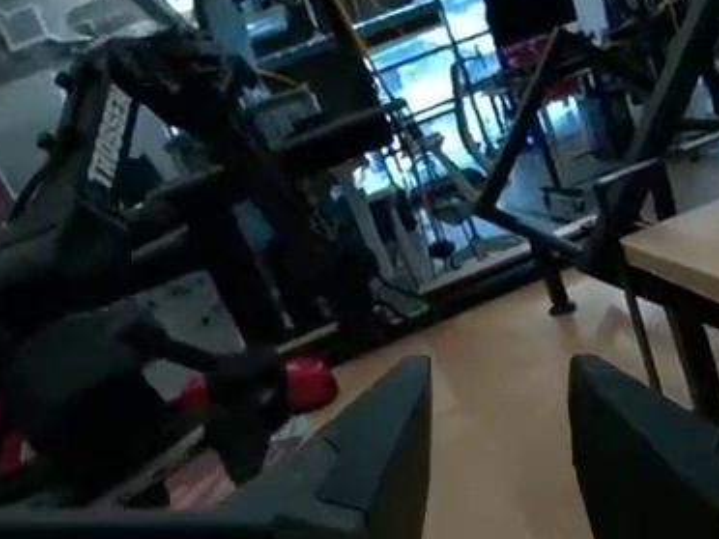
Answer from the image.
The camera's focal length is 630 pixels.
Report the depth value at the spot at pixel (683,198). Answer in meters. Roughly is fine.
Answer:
Estimated at 0.33 m.
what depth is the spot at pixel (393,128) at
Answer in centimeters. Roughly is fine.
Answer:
111 cm or so.
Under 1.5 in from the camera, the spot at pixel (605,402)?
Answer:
No
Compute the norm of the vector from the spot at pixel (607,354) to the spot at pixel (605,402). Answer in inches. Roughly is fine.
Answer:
Somewhere around 18 in.
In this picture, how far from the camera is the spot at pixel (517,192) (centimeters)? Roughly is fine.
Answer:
Roughly 62 cm.
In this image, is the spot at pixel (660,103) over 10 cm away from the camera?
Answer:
Yes
